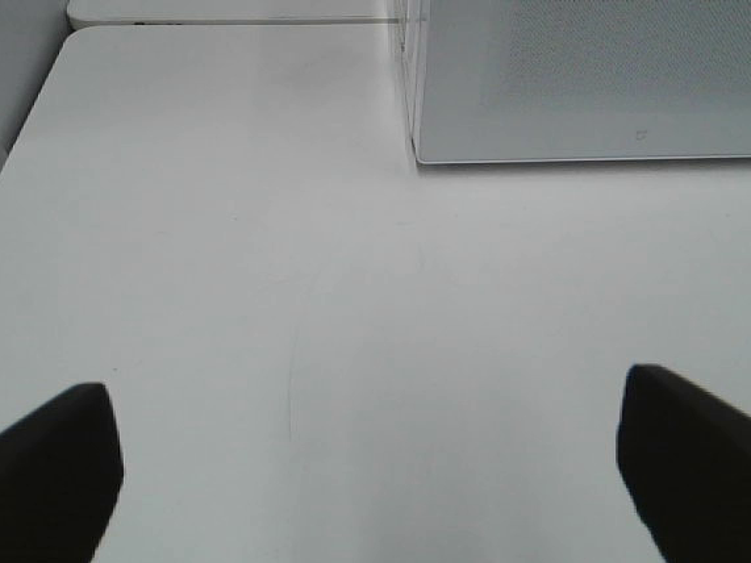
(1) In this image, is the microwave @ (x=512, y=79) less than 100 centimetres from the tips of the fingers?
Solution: yes
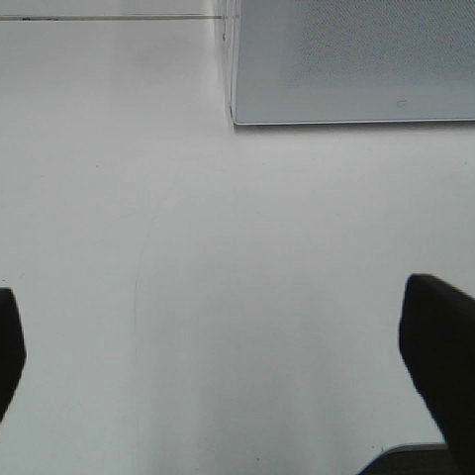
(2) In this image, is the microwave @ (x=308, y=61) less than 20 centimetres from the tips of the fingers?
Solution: no
